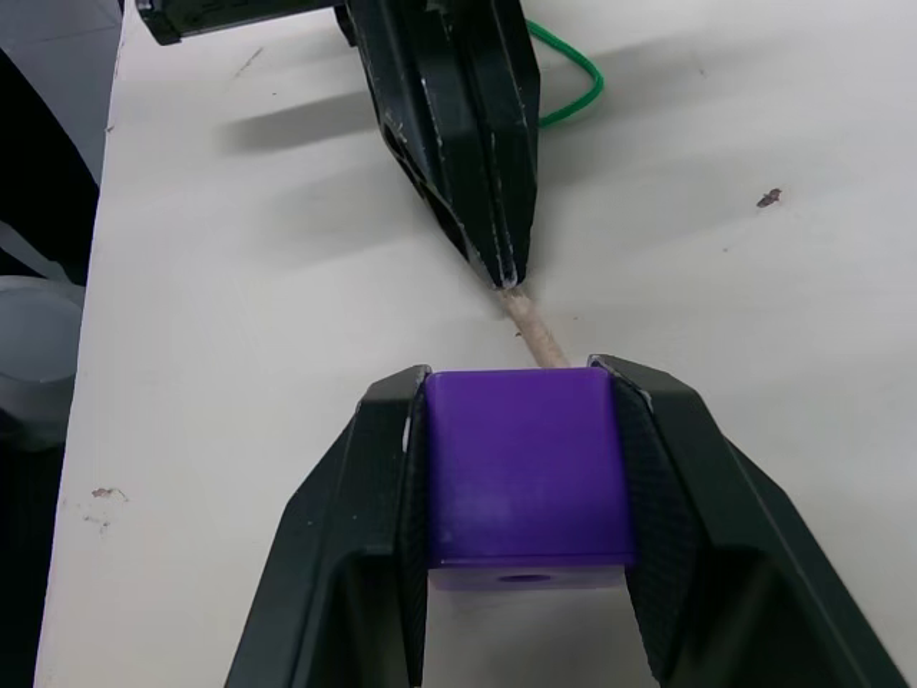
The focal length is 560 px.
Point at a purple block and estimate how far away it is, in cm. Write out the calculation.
Position in the image: (526, 466)
Opposite edges: (431, 480), (624, 476)
Apparent size = √((624 - 431)² + (480 - 476)²) = 193 px
True size ≈ 2.7 cm
Distance = focal length × true size / apparent size = 560 × 2.7 / 193 = 7.8 cm
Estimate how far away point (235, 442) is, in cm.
11.1
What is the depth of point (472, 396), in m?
0.08
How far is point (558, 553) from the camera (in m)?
0.07
